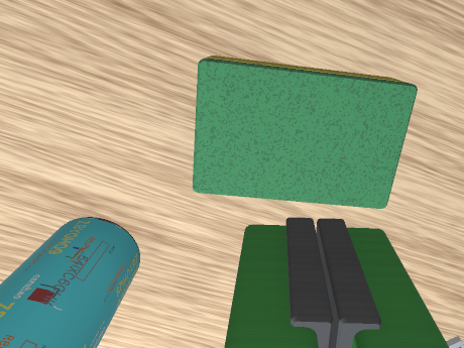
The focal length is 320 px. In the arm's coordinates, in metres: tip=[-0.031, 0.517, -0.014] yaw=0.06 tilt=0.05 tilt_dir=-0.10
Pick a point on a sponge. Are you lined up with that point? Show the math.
Sponge: at (298, 132)
Going straight down, the gripper lands at: (285, 146)
Gap right in the image ≈ 0.005 m
Gap up in the image ≈ 0.007 m
Image right, in the arm's axes = (cos(yaw), sin(yaw)) = (cos(0.06), sin(0.06)) = (0.998, 0.060)
Image up, in the arm's axes = (-sin(yaw), cos(yaw)) = (-0.060, 0.998)
Move = gap right * image right + gap up * image up = 0.005 * (0.998, 0.060) + 0.007 * (-0.060, 0.998) = (0.005, 0.007) m
New position = tip + move = (-0.031, 0.517) + (0.005, 0.007) = (-0.026, 0.524) m
Length of the move = sqrt(0.005^2 + 0.007^2) = 0.009 m
Lined up (within 0.02 m)? 0.009 < 0.02, so yes
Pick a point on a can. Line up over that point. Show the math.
Can: at (56, 319)
Going straight down, the gripper lands at: (285, 146)
Gap right in the image ≈ -0.094 m
Gap up in the image ≈ -0.062 m
Image right, in the arm's axes = (cos(yaw), sin(yaw)) = (cos(0.06), sin(0.06)) = (0.998, 0.060)
Image up, in the arm's axes = (-sin(yaw), cos(yaw)) = (-0.060, 0.998)
Move = gap right * image right + gap up * image up = -0.094 * (0.998, 0.060) + (-0.062) * (-0.060, 0.998) = (-0.090, -0.068) m
New position = tip + move = (-0.031, 0.517) + (-0.090, -0.068) = (-0.121, 0.449) m
Length of the move = sqrt((-0.090)^2 + (-0.068)^2) = 0.113 m
Already lined up (within 0.02 m)? 0.113 >= 0.02, so no
